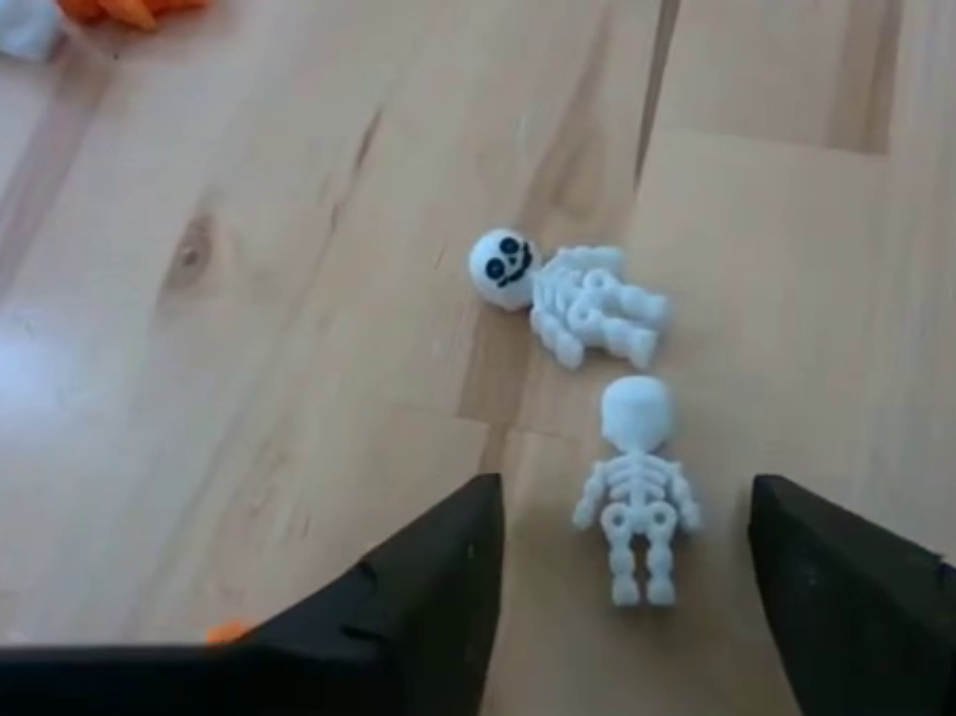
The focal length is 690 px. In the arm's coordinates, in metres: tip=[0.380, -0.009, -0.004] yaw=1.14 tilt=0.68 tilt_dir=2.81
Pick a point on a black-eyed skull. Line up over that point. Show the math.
Black-eyed skull: pixel (503, 269)
Where the gripper would land: (630, 505)
Gap right in the image ≈ -0.021 m
Gap up in the image ≈ 0.038 m
Image right, in the arm's axes = (cos(yaw), sin(yaw)) = (cos(1.14), sin(1.14)) = (0.418, 0.909)
Image up, in the arm's axes = (-sin(yaw), cos(yaw)) = (-0.909, 0.418)
Move = gap right × image right + gap up × image up = -0.021 × (0.418, 0.909) + 0.038 × (-0.909, 0.418) = (-0.043, -0.003) m
Goal = tip + move = (0.380, -0.009) + (-0.043, -0.003) = (0.337, -0.012) m
Length of the move = √((-0.043)² + (-0.003)²) = 0.043 m
Lined up before moving (within 0.02 m)? 0.043 ≥ 0.02, so no
